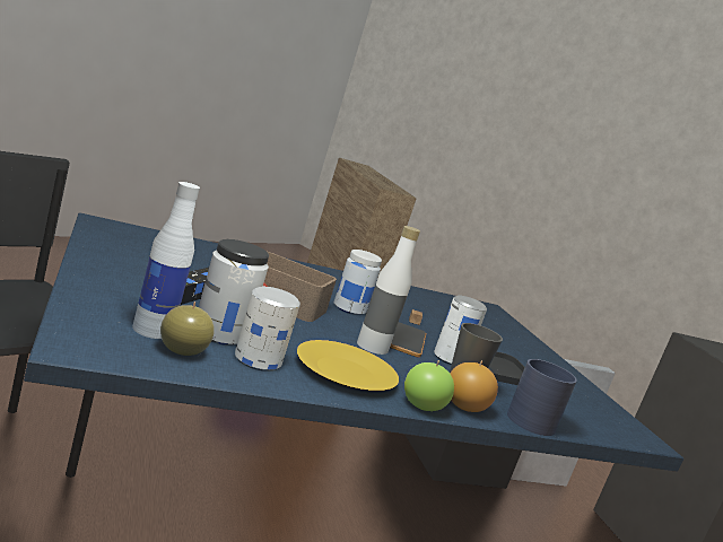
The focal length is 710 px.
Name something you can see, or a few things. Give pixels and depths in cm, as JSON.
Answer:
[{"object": "jar", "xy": [232, 287], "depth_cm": 107.6}, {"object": "can", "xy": [452, 325], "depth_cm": 133.0}, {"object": "bottle", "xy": [167, 264], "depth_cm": 102.3}, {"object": "phone", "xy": [408, 340], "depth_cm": 137.8}]

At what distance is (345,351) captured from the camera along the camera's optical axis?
1.209 metres

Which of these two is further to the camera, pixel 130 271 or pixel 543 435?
pixel 130 271

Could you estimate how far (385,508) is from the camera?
2445 mm

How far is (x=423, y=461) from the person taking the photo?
2825 mm

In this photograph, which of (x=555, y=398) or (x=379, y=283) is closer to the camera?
(x=555, y=398)

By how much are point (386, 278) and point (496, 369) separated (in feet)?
1.037

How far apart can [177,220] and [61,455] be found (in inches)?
57.92

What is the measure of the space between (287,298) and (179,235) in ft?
0.597

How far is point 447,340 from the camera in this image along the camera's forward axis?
4.384ft

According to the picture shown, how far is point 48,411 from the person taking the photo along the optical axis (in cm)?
237.7

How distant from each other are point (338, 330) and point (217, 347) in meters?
0.300

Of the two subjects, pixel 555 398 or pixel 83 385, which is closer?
pixel 83 385

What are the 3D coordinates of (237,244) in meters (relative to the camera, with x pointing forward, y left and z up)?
(1.113, 0.193, 0.041)

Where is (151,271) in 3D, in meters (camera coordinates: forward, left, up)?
(1.031, 0.303, -0.001)

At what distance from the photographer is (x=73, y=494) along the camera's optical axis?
2027 millimetres

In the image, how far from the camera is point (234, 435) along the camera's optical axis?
2.599 m

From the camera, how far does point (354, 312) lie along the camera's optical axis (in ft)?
4.737
